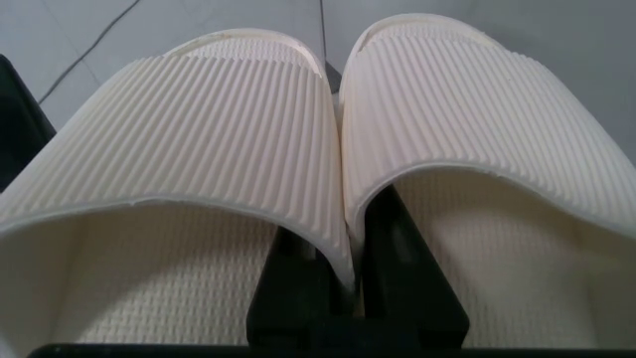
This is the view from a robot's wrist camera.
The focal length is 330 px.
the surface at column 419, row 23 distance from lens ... 6.9 inches
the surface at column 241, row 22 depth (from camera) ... 34.5 inches
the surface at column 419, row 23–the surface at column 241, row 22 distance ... 32.3 inches
